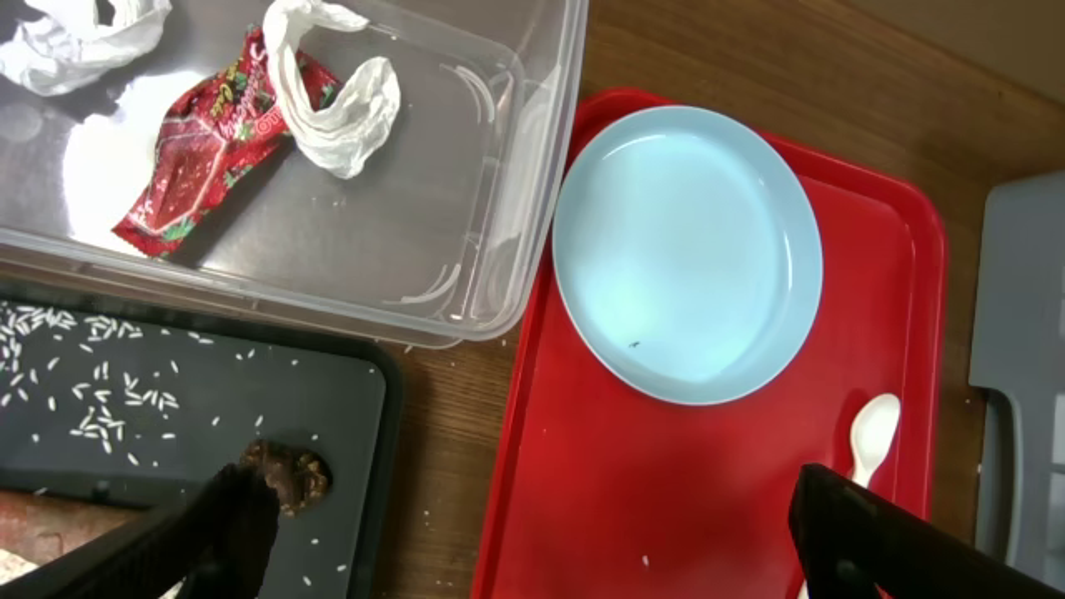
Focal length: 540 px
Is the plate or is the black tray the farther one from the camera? the plate
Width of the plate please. 18.5 cm
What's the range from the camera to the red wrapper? 26.8 cm
